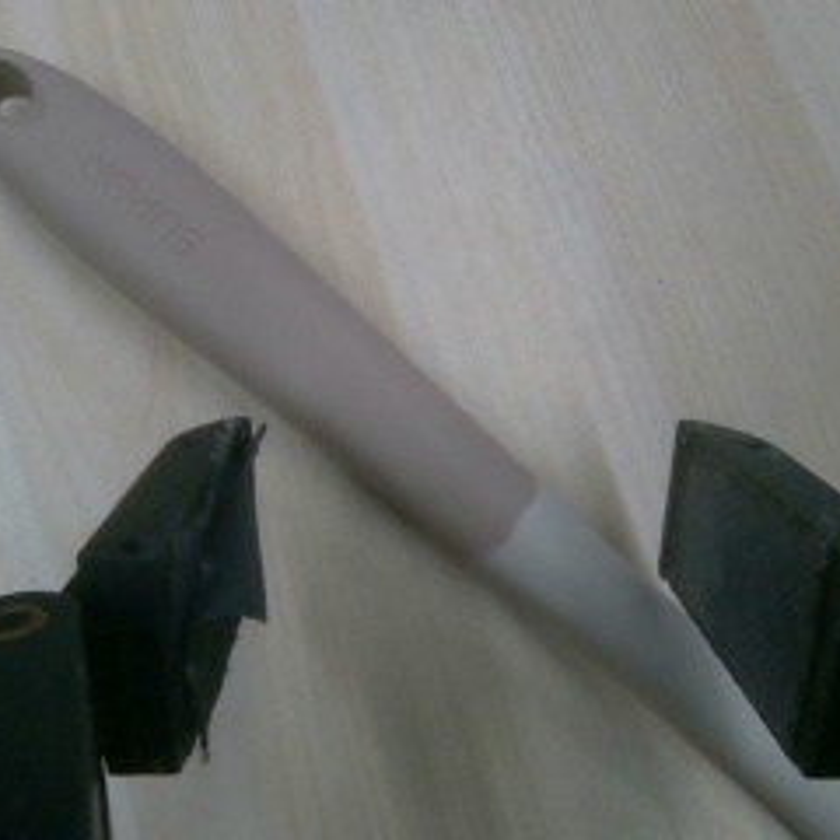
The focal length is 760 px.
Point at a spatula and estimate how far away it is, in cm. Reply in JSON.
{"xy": [299, 330], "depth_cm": 11.4}
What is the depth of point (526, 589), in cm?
11.2
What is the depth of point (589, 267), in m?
0.127
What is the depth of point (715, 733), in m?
0.108
